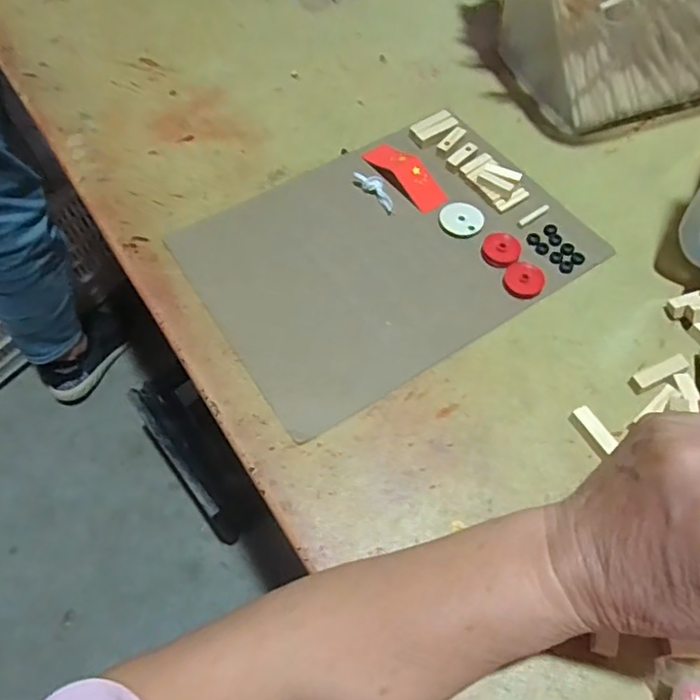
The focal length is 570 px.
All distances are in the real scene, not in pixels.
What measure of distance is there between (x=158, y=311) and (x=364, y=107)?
0.281 m

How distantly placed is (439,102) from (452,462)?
0.355 metres

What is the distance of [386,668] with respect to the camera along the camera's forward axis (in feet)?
0.827

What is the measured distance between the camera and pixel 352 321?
41.8 cm

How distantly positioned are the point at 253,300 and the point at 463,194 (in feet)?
0.635

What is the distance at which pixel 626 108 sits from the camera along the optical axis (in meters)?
0.503

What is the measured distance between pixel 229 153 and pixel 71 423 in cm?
94.8

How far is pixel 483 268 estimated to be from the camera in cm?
43.3

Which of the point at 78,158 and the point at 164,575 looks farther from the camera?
the point at 164,575

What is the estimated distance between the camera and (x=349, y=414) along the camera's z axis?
1.230 ft

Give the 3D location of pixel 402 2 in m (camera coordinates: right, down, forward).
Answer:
(0.056, -0.375, 0.615)

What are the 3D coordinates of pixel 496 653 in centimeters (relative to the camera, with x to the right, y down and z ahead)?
(6.3, 13.0, 24.5)

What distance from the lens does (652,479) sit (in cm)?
21.0

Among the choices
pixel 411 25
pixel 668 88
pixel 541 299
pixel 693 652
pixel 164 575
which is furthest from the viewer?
pixel 164 575

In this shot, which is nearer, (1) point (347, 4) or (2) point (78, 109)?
(2) point (78, 109)

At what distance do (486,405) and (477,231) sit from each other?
0.149m

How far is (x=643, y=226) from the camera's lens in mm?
454

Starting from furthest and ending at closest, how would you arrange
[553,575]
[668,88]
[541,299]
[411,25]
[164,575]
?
[164,575]
[411,25]
[668,88]
[541,299]
[553,575]

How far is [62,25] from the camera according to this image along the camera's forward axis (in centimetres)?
61.4

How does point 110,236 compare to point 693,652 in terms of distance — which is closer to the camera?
point 693,652

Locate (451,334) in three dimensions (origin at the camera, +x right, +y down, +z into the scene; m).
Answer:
(0.072, -0.011, 0.406)

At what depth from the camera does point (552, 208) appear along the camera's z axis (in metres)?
0.463

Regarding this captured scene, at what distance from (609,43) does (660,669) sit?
44.8 centimetres
